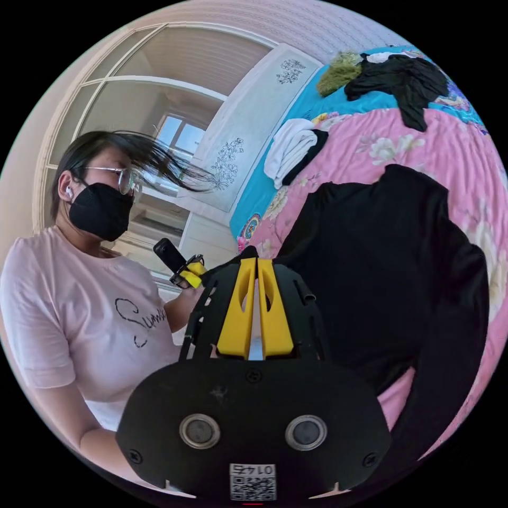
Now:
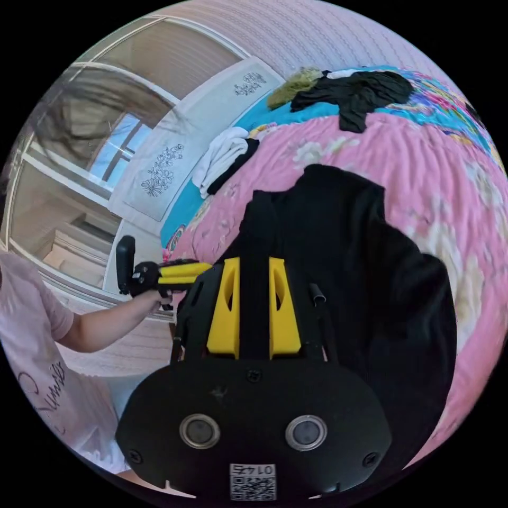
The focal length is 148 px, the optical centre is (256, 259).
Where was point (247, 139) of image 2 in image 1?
[314, 131]
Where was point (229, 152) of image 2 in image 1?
[300, 144]
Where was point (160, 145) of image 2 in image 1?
[219, 140]
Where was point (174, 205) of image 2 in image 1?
[242, 196]
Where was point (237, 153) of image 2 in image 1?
[308, 145]
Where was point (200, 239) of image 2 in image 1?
[283, 227]
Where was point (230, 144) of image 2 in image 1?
[300, 137]
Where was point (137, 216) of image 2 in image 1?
[206, 208]
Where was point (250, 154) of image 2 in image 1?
[321, 145]
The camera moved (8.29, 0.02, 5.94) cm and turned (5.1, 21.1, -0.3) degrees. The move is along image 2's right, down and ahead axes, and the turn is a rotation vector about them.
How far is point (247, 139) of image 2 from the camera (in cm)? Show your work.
Match in image 1: (314, 131)
Lens distortion: too large to triangulate
Depth by eye ≈ 43.3 cm
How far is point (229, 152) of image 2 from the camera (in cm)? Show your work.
Match in image 1: (300, 144)
Lens distortion: too large to triangulate
Depth by eye ≈ 43.9 cm
